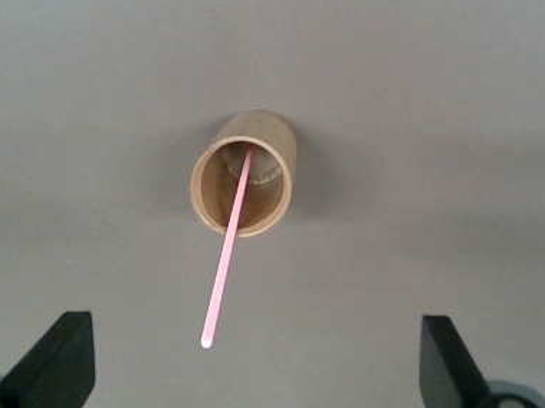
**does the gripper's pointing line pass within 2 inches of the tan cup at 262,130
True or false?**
True

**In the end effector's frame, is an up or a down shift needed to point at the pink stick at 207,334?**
Move down.

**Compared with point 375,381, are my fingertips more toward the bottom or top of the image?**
The fingertips are nearer the top of the image than point 375,381.

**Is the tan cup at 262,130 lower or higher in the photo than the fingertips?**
In the photo, the tan cup at 262,130 appears higher than the fingertips.

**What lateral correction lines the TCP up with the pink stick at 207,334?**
Something like 4.9 centimeters left.

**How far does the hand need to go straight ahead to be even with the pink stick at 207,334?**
About 19.8 centimeters along the axis.

